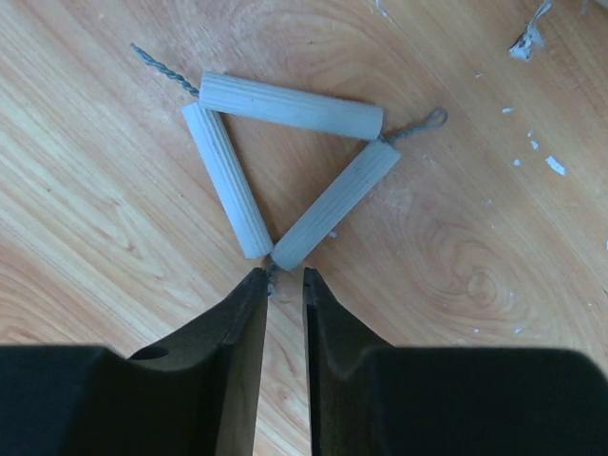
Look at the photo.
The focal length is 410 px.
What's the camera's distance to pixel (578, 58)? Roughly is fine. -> Approx. 13 cm
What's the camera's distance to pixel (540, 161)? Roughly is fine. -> Approx. 14 cm
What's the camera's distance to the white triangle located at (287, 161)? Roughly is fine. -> Approx. 14 cm
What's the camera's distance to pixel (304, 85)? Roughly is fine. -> Approx. 13 cm
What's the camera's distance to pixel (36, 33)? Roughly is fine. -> Approx. 13 cm
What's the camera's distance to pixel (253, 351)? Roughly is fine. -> Approx. 10 cm
